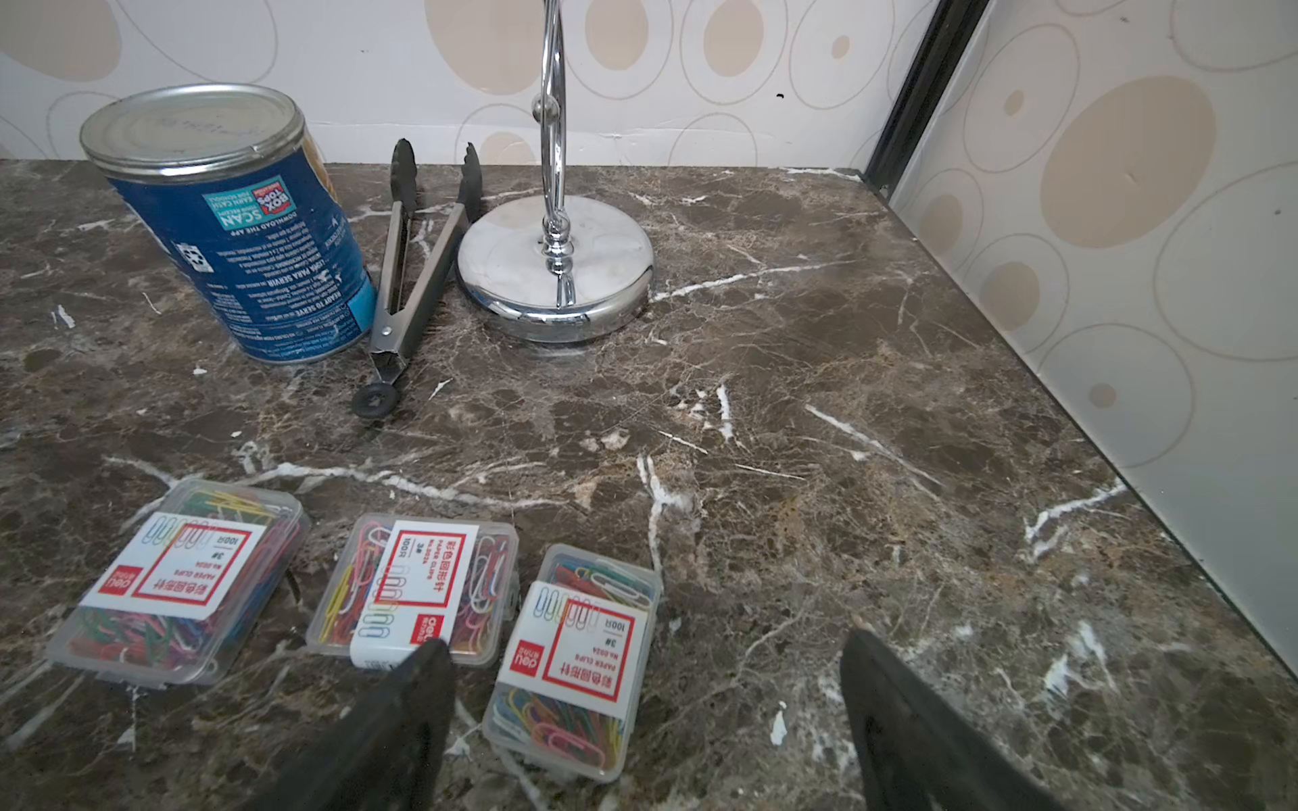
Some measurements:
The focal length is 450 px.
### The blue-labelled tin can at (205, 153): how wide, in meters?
0.083

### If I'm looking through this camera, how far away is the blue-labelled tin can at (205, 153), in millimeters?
197

